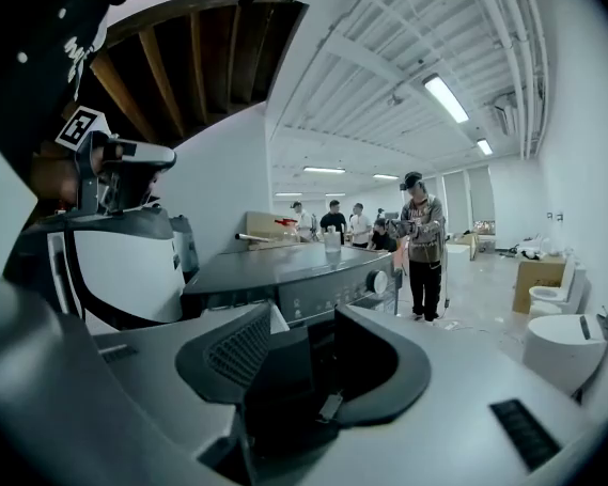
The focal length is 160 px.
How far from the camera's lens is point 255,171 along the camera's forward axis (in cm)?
163.1

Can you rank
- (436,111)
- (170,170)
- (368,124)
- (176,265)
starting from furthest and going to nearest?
(368,124) > (436,111) > (170,170) > (176,265)

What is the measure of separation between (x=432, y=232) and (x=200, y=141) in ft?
8.017

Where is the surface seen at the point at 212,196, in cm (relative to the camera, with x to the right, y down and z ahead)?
(-93.1, -46.3, 145.1)

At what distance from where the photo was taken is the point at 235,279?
0.360 meters

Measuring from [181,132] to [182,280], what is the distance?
143.2 cm

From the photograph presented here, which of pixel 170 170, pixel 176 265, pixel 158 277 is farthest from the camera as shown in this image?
pixel 170 170

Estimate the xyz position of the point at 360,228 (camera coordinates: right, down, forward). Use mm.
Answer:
(1212, -311, 3314)

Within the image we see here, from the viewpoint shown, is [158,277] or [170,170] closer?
[158,277]

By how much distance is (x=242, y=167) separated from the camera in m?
1.552

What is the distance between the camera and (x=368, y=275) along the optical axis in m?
0.416

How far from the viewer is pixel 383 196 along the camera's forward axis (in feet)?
16.187

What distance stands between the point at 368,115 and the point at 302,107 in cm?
104.8

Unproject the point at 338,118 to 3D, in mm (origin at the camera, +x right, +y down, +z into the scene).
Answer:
(536, -1938, 2051)

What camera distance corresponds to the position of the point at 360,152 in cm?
320.4

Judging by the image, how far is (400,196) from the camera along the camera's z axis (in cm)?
452.0

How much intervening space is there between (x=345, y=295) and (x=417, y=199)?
1.557m

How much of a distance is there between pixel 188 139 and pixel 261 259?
162.1cm

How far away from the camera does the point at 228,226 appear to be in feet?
5.121

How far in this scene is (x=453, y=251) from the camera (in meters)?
2.281

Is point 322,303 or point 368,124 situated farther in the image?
point 368,124

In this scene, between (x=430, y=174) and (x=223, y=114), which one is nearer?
(x=223, y=114)

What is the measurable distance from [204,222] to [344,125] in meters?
2.591
